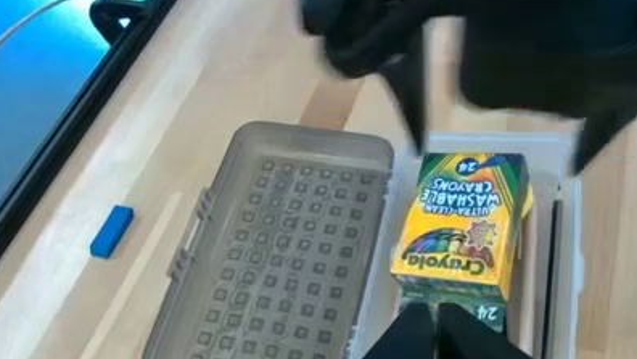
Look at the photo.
Query: Looking at the picture, what's the actual width of the green-and-yellow crayon box? No need to be exact.
Result: around 66 mm
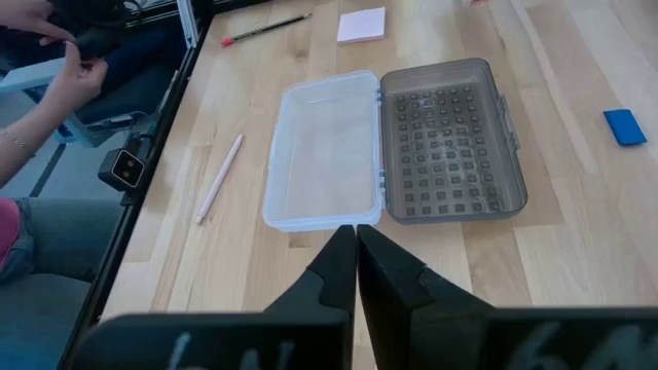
Query: Looking at the picture, what's the actual width of the blue block? No need to be exact.
Result: around 28 mm
